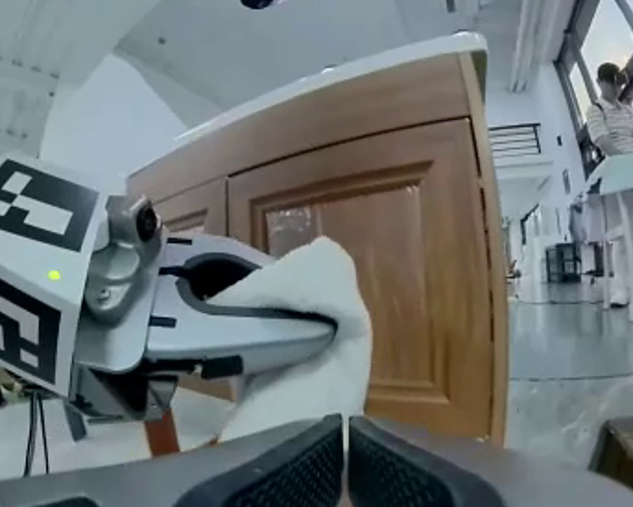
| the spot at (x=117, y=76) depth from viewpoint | 3.48 metres |
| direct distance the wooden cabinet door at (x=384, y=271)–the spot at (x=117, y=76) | 5.26 metres |
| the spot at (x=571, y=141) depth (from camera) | 4.01 metres |
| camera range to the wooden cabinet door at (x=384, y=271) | 0.25 metres |
